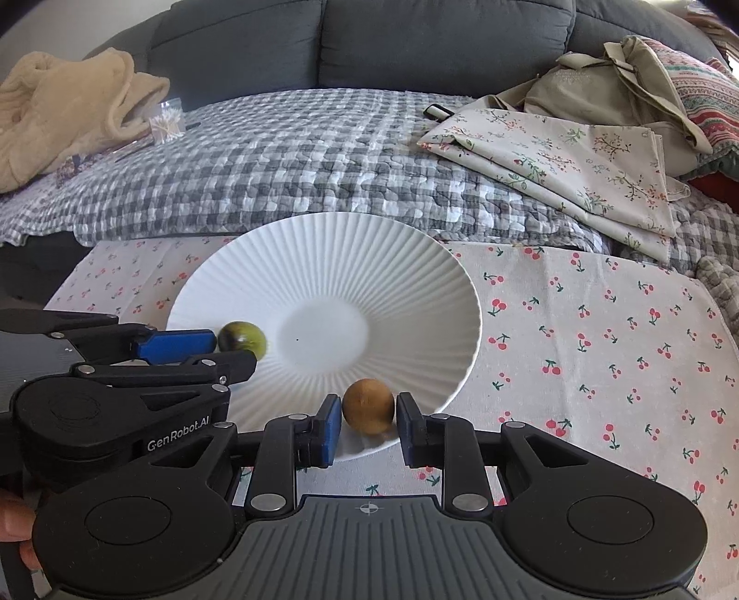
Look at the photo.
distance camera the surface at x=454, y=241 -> I'd say 309 millimeters.
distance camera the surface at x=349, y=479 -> I'd say 188 millimeters.
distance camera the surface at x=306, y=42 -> I'd say 644 millimeters.
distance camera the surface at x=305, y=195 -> I'd say 340 millimeters.
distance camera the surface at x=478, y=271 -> I'd say 290 millimeters.
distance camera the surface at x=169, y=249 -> I'd say 360 millimeters.
